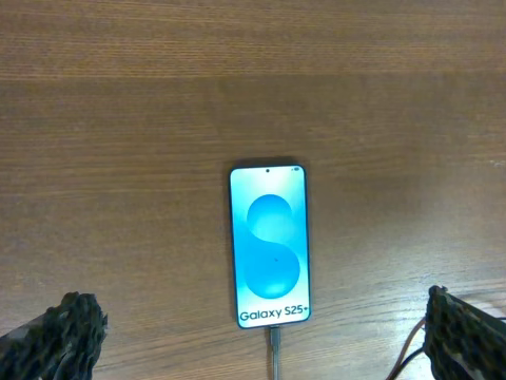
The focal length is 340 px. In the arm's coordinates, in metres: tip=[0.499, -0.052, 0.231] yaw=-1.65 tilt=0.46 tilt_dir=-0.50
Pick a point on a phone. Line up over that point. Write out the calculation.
Phone: pixel (269, 202)
Where the gripper would land: (215, 216)
Offset right in the image ≈ 0.051 m
Offset up in the image ≈ 0.014 m
Image right, in the arm's axes = (cos(yaw), sin(yaw)) = (cos(-1.65), sin(-1.65)) = (-0.079, -0.997)
Image up, in the arm's axes = (-sin(yaw), cos(yaw)) = (0.997, -0.079)
Move = offset right × image right + offset up × image up = 0.051 × (-0.079, -0.997) + 0.014 × (0.997, -0.079) = (0.010, -0.052) m
New position = tip + move = (0.499, -0.052) + (0.010, -0.052) = (0.509, -0.104) m
Length of the move = √(0.010² + (-0.052)²) = 0.053 m
Lined up before moving (within 0.02 m)? 0.053 ≥ 0.02, so no
